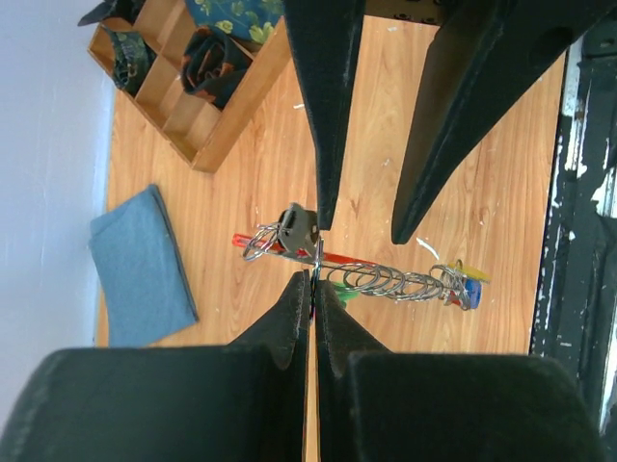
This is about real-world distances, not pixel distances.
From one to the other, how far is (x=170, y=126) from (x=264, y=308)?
0.308m

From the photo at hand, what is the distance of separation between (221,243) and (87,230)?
1.050ft

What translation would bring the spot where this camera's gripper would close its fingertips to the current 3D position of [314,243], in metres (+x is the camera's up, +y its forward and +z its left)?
(0.015, 0.004, -0.001)

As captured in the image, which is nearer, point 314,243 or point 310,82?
point 310,82

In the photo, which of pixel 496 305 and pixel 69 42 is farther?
pixel 69 42

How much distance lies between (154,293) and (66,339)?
23.8cm

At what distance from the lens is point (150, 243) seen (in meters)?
0.608

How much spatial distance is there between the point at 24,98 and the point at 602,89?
0.775 metres

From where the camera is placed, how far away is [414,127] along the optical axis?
0.136 meters

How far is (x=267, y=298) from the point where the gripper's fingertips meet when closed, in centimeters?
38.9

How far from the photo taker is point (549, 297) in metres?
0.367

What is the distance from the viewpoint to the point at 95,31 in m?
0.638

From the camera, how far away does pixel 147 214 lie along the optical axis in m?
0.605

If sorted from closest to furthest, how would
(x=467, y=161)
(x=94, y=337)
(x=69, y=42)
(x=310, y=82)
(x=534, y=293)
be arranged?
(x=310, y=82) → (x=534, y=293) → (x=467, y=161) → (x=69, y=42) → (x=94, y=337)

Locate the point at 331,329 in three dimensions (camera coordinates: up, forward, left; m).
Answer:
(-0.022, 0.089, -0.004)

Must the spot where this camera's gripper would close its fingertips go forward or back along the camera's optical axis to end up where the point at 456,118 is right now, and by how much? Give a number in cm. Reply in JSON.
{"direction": "back", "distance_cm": 5.2}

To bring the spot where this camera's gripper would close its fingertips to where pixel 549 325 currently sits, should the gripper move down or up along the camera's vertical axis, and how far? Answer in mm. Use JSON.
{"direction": "down", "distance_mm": 71}

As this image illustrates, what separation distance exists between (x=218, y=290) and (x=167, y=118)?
29.4 cm

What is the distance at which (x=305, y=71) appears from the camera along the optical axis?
0.092 meters

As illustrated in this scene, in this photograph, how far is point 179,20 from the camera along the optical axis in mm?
550

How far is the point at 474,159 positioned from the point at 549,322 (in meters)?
0.181

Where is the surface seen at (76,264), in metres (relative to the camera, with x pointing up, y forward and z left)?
(-0.055, 0.693, 0.442)

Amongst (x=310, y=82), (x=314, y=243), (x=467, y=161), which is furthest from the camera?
(x=467, y=161)

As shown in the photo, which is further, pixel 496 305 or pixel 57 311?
pixel 57 311

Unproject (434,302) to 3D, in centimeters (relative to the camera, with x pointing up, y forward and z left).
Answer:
(-7.6, 41.8, -13.3)

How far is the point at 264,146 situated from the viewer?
0.529m

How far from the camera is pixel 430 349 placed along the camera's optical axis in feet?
1.377
